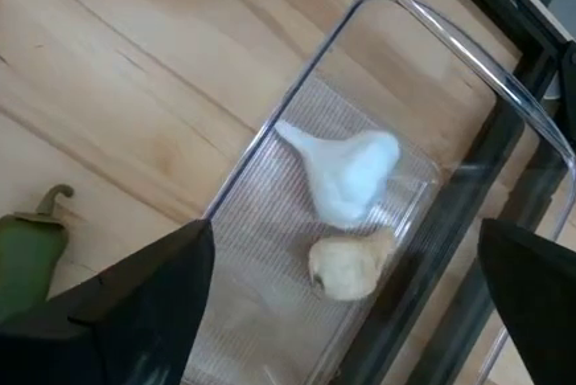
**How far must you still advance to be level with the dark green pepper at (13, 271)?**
Close to 7.2 centimeters.

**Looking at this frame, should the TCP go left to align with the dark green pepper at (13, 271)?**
yes

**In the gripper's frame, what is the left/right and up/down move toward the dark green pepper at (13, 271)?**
Shift 14.9 centimeters left and 5.9 centimeters down.

